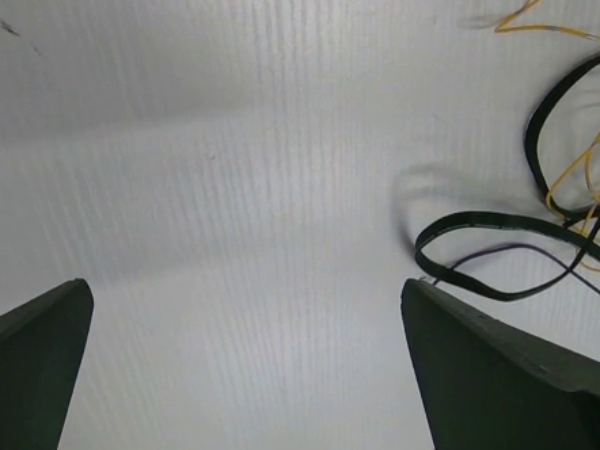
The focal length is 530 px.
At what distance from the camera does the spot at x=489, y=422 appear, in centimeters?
~10.0 cm.
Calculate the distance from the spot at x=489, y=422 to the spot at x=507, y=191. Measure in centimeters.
~19.5 cm.
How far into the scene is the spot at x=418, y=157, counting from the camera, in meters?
~0.253 m.
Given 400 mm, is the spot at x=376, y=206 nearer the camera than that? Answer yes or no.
Yes.
